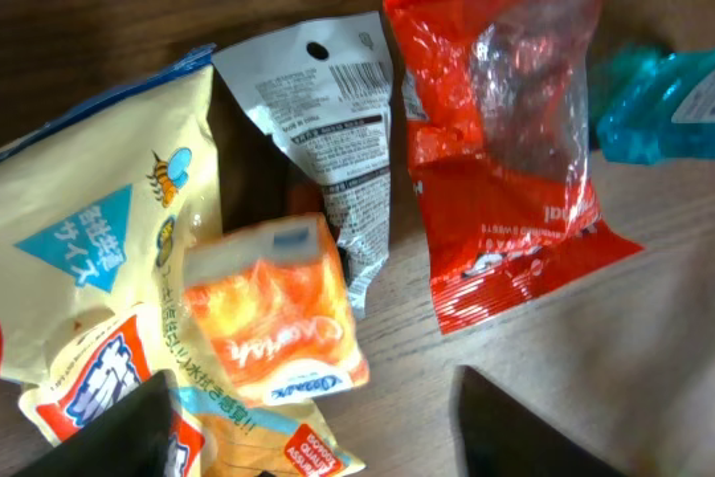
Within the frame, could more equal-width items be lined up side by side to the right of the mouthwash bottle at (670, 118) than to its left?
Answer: No.
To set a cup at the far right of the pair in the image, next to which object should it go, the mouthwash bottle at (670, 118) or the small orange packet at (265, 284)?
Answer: The mouthwash bottle.
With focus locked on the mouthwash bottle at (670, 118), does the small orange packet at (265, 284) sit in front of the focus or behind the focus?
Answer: In front of the focus.
